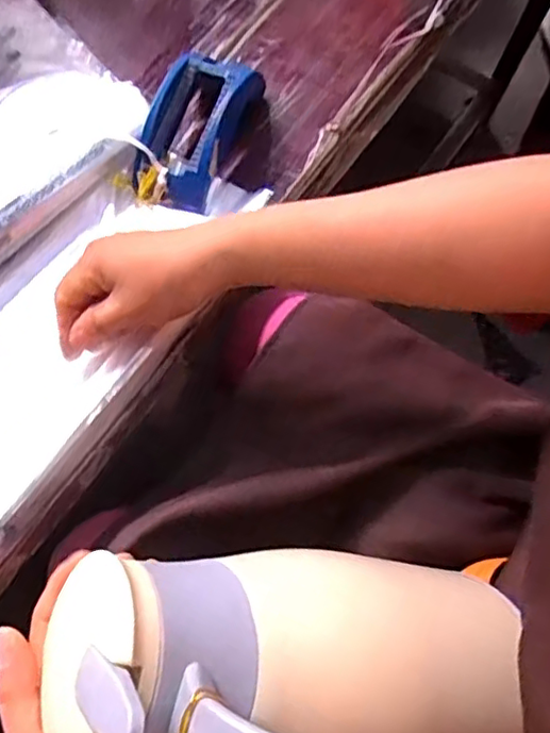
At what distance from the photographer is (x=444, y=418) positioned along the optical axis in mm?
484

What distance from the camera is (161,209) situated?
501 millimetres

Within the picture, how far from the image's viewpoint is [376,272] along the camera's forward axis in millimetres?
379

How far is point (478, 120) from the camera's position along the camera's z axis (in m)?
1.35

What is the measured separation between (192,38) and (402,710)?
532mm

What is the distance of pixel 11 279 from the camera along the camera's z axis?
0.47m

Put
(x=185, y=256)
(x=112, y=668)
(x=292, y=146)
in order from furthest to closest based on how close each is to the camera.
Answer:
1. (x=292, y=146)
2. (x=185, y=256)
3. (x=112, y=668)

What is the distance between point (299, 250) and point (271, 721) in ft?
0.80

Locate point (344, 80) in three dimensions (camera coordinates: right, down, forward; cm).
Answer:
(5.3, -22.6, 55.2)

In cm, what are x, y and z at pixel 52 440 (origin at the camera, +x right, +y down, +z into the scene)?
(-15.0, 5.1, 42.6)

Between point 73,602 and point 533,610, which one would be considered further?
point 533,610

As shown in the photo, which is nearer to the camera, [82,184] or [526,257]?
[526,257]

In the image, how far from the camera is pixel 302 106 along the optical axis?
0.55m

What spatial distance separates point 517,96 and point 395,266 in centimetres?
114.2

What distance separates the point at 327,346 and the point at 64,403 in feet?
0.65

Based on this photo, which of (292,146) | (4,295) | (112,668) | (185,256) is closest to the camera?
(112,668)

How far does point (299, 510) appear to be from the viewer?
450mm

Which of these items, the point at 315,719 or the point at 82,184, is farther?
the point at 82,184

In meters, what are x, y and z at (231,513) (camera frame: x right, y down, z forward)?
(-0.030, 0.101, 0.441)

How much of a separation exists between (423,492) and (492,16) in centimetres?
120.2

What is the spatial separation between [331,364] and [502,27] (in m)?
1.15

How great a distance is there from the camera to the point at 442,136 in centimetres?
135.5

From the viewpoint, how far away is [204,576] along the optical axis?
29.9 centimetres
